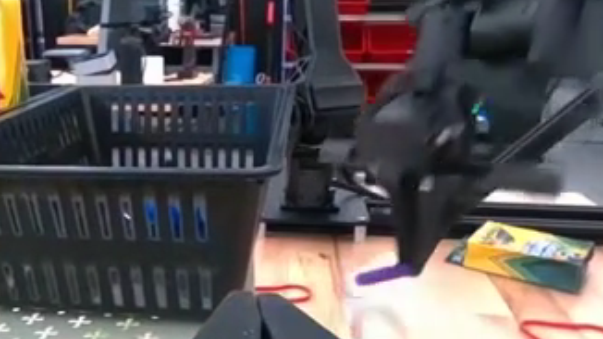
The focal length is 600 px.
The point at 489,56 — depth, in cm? 44 cm.
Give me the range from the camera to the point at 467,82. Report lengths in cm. 45 cm.
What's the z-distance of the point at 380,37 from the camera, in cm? 419 cm.
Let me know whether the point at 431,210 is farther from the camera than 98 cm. Nope.
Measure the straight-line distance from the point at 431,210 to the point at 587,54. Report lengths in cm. 15 cm.
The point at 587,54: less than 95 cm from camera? Yep.
